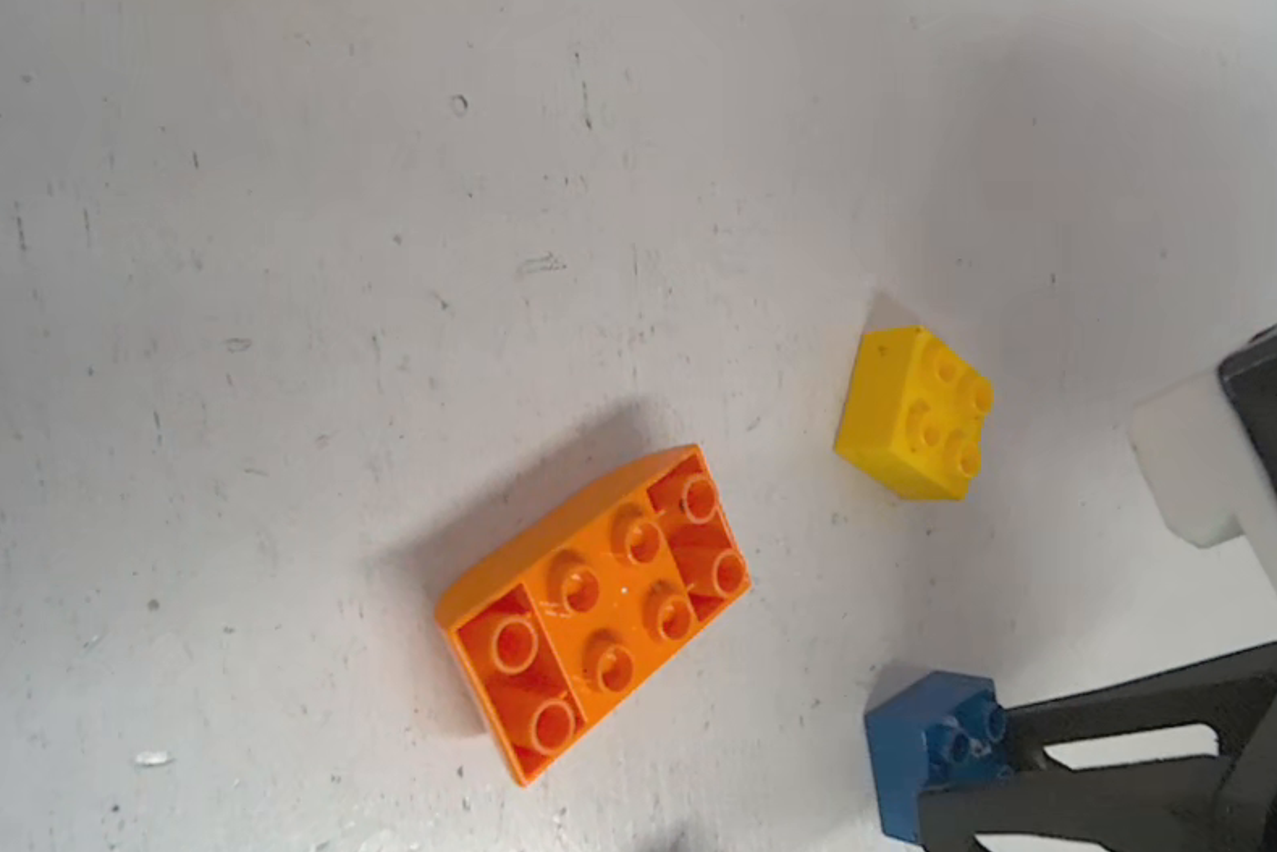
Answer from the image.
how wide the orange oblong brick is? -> 1.4 inches.
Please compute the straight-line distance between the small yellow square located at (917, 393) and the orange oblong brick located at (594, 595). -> 4.2 inches.
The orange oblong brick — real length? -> 2.5 inches.
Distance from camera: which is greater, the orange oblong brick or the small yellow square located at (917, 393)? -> The small yellow square.
